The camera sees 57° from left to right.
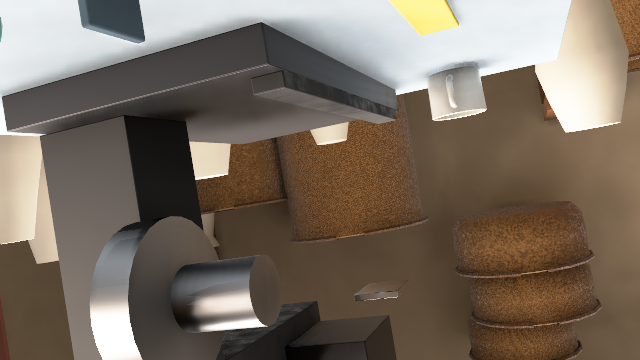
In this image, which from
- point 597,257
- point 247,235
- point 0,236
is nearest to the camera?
point 0,236

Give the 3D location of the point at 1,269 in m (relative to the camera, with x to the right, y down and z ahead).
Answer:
(-2.101, 0.590, 3.872)

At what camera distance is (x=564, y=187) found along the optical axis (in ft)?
12.56

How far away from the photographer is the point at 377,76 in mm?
1009

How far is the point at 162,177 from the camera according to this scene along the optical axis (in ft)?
2.58

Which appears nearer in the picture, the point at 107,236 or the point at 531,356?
the point at 107,236

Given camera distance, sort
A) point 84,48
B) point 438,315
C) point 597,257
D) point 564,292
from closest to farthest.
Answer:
1. point 84,48
2. point 564,292
3. point 597,257
4. point 438,315

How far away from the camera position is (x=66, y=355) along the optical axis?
4.26 m

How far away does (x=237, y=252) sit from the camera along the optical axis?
466.1cm

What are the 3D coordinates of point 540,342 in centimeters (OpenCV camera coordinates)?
(124.4, 91.7, 331.1)

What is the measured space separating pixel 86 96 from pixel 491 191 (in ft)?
11.84

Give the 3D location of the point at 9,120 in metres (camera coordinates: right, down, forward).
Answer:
(-0.380, -0.073, 0.718)

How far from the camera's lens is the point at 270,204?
4549mm

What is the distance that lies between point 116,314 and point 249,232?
403.0 cm

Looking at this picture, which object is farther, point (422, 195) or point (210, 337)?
point (422, 195)

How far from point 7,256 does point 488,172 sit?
328.6 centimetres

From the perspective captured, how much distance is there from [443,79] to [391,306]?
3.39 m

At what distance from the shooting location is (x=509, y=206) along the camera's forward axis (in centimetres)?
394.8

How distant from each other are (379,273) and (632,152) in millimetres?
1846

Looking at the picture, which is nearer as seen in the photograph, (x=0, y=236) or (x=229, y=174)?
(x=0, y=236)

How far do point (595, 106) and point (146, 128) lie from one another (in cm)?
189.9

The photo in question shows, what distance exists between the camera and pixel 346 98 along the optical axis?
84.1 cm

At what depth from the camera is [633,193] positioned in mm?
3692
